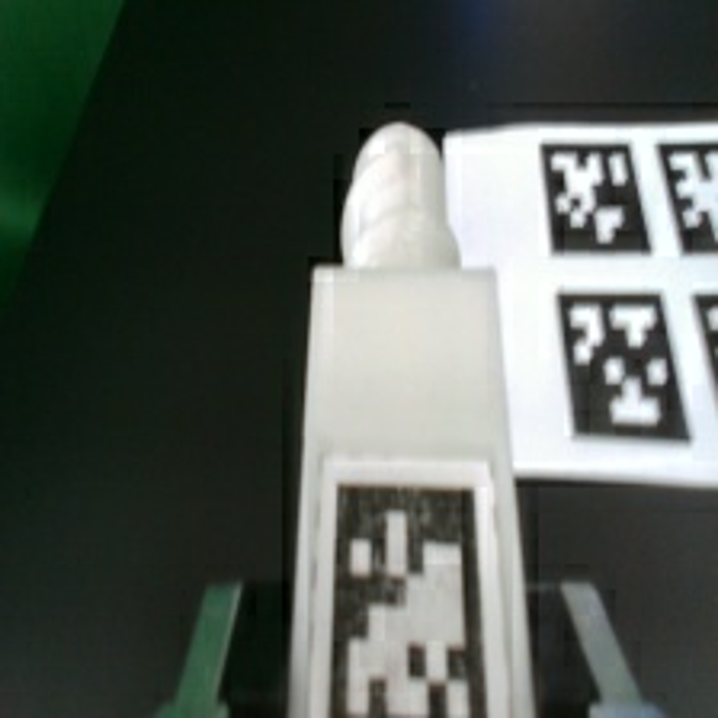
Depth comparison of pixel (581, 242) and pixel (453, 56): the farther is pixel (453, 56).
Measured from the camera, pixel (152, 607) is 205 mm away.
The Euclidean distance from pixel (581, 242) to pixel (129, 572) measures 227 mm.
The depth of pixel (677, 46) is 304 mm.
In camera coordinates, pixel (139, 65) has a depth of 351 mm.
